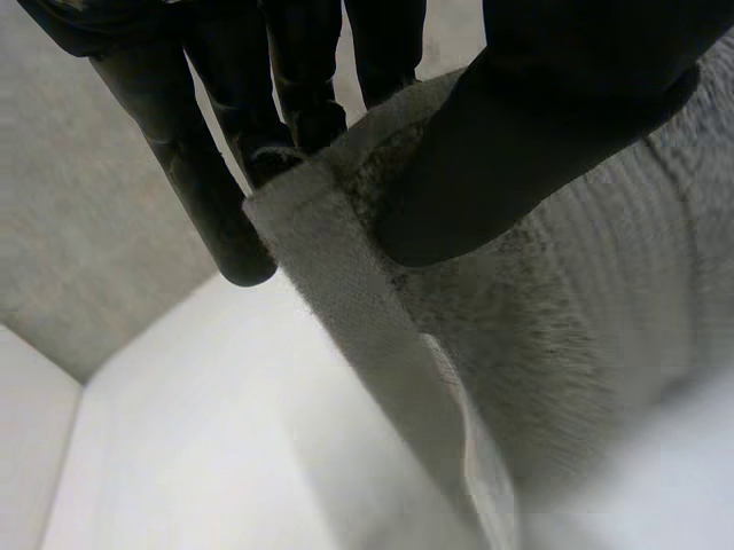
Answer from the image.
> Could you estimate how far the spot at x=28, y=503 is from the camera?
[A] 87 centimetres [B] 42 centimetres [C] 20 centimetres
[B]
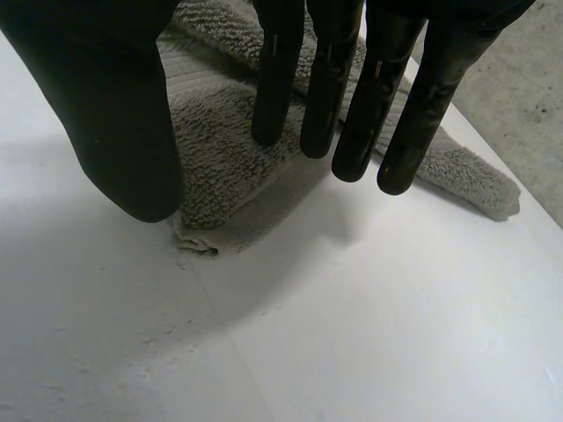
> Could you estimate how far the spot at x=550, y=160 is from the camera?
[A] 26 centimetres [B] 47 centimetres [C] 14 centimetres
[B]
